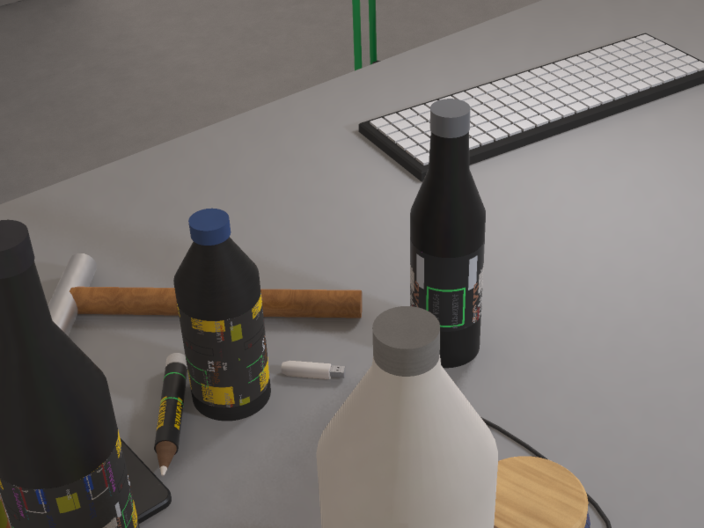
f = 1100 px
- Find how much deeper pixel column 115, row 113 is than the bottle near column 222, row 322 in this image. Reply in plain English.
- Relative to the bottle near column 222, row 322, pixel column 115, row 113 is further back by 78.8 inches.
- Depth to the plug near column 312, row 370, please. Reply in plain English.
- The depth at the plug near column 312, row 370 is 36.1 inches.
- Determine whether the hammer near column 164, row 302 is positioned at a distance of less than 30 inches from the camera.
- no
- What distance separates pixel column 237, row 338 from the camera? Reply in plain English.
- Measured from the camera, pixel column 237, row 338 is 33.0 inches away.
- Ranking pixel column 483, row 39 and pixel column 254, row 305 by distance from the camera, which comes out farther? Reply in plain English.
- In terms of distance to the camera, between pixel column 483, row 39 and pixel column 254, row 305 the larger belongs to pixel column 483, row 39.
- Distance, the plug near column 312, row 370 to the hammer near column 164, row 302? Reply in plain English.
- Straight-line distance, the plug near column 312, row 370 to the hammer near column 164, row 302: 6.3 inches.
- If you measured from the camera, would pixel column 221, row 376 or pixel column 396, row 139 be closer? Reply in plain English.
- Of the two, pixel column 221, row 376 and pixel column 396, row 139, the one nearest the camera is pixel column 221, row 376.
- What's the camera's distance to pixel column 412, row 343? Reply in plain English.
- Pixel column 412, row 343 appears at a camera distance of 18.8 inches.
